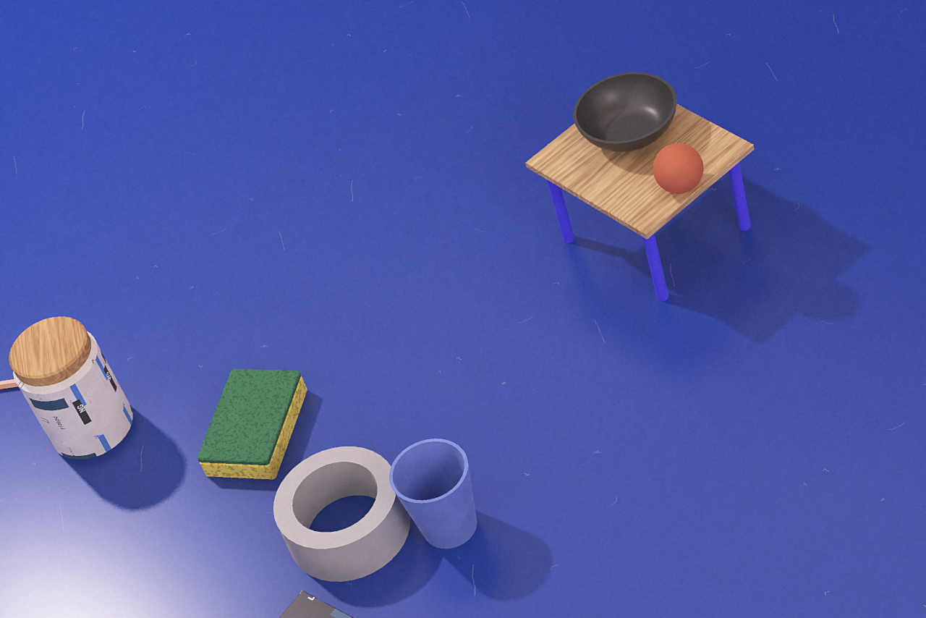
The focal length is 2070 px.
Input: how far the ball at (678, 168) from the jar at (70, 388)
Output: 0.58 meters
Input: I'm checking: the point at (589, 104) further than 1 meter from the camera? (yes/no)
Output: yes
Input: For this image, determine the depth of the ball at (678, 168).
Output: 1.82 meters
Input: How far do you reckon the point at (589, 104) is from the cup at (436, 490)?
Output: 0.40 meters
Input: Check: the point at (851, 364) nearer than 1 meter to camera? (yes/no)
Output: no
